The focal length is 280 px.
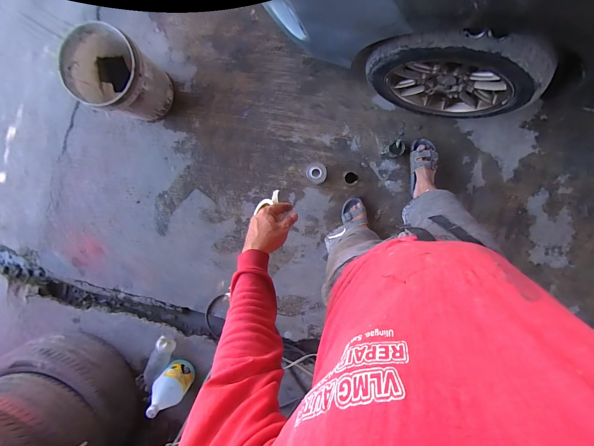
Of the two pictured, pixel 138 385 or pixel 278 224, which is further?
pixel 138 385

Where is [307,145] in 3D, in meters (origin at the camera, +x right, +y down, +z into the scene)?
(0.046, -0.353, 1.294)

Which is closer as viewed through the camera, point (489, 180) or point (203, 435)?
point (203, 435)

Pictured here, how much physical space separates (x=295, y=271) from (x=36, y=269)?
56.59 inches

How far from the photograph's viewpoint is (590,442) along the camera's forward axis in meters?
0.152

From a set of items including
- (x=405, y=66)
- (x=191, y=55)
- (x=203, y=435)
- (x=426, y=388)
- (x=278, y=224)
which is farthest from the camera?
(x=191, y=55)

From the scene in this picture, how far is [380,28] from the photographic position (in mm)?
768

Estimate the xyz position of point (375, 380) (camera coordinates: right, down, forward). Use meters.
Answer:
(0.057, 0.115, 0.207)

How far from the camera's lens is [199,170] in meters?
1.364

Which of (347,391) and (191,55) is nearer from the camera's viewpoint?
(347,391)

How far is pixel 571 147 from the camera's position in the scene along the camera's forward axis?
1178 mm

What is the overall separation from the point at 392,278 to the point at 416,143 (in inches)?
40.52

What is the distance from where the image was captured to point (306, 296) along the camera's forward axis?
138.3 centimetres

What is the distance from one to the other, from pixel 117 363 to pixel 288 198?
3.861ft

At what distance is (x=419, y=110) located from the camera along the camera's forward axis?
1.201m

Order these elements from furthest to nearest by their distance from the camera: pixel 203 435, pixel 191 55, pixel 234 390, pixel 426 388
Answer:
pixel 191 55 > pixel 234 390 > pixel 203 435 > pixel 426 388

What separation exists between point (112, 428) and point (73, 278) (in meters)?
0.750

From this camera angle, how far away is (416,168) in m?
1.188

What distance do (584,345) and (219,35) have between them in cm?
154.7

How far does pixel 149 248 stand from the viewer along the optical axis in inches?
54.64

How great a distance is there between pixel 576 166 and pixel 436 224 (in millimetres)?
1056

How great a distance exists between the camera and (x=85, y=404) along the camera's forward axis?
4.126 ft

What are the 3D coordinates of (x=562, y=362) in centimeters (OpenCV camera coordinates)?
(18.3, 9.6, 19.6)
